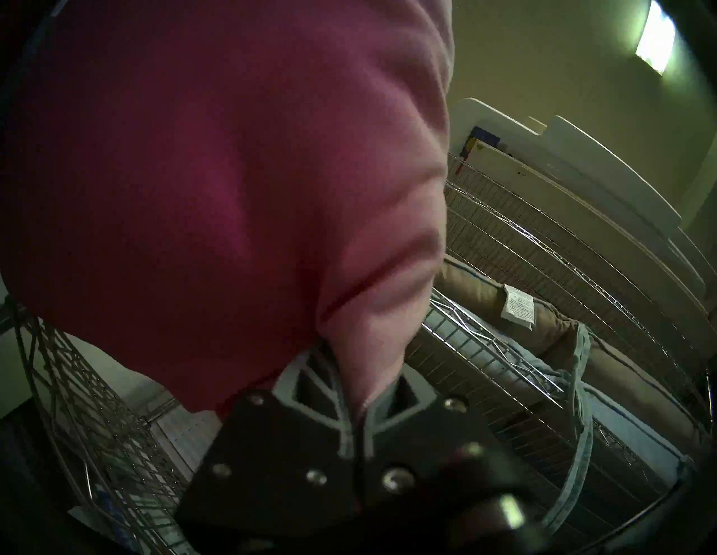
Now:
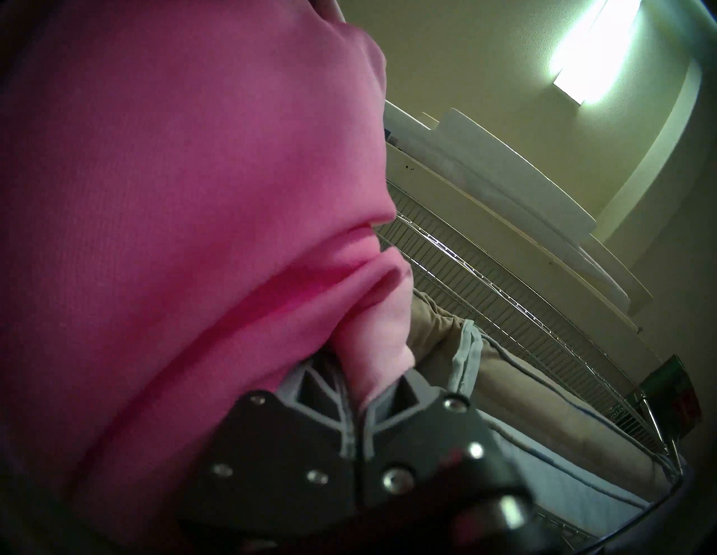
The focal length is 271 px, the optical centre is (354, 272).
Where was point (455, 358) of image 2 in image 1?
[575, 354]
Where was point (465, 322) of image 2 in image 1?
[579, 325]
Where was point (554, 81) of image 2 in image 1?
[635, 50]
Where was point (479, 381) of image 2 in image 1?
[586, 365]
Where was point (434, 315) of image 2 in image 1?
[557, 320]
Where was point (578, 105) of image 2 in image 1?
[660, 76]
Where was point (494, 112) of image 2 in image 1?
[584, 82]
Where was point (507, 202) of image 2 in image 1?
[609, 200]
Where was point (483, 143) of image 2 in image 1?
[586, 147]
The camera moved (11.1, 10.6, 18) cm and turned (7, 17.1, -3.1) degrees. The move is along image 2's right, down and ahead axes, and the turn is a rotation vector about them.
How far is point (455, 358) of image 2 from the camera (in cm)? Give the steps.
Match in image 1: (575, 354)
Lens distortion: too large to triangulate
Depth by eye ≈ 22.5 cm
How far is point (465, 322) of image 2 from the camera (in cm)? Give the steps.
Match in image 1: (579, 325)
Lens distortion: too large to triangulate
Depth by eye ≈ 30.2 cm
